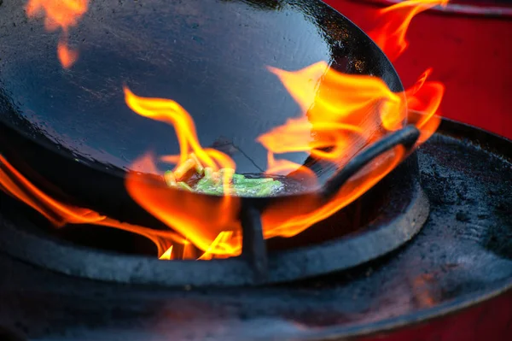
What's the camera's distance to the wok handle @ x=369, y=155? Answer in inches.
The wok handle @ x=369, y=155 appears at a camera distance of 30.0in.
